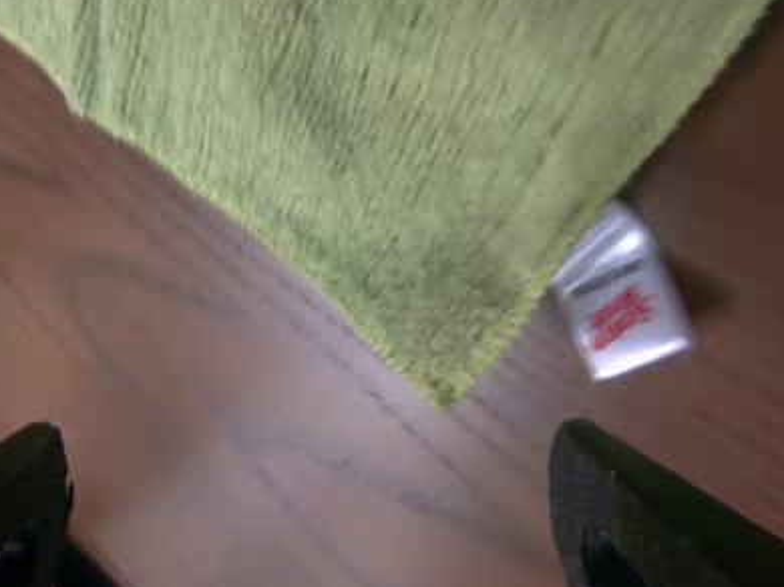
- sideways and up-down gripper shift to the white tag at column 626, row 296: Right by 65 mm / up by 6 mm
- camera range to the white tag at column 626, row 296: 129 mm
